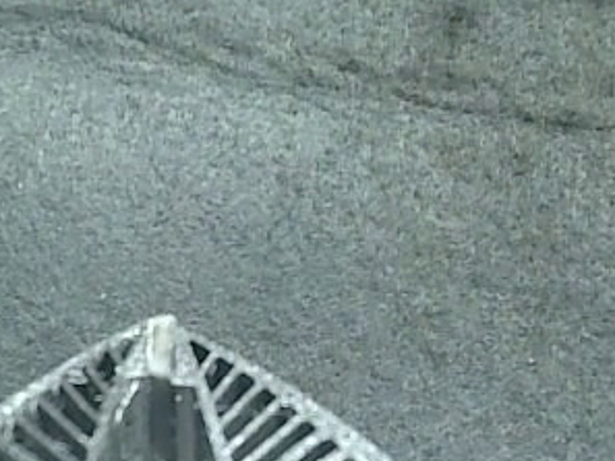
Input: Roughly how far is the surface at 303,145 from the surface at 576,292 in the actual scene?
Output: They're about 6.0 cm apart.
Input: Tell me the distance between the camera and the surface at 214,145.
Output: Approximately 17.9 cm.
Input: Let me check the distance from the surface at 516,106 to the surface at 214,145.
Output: ~6.5 cm
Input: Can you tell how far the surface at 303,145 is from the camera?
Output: Roughly 18.3 cm.
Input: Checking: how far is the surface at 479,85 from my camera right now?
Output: About 19.7 cm.
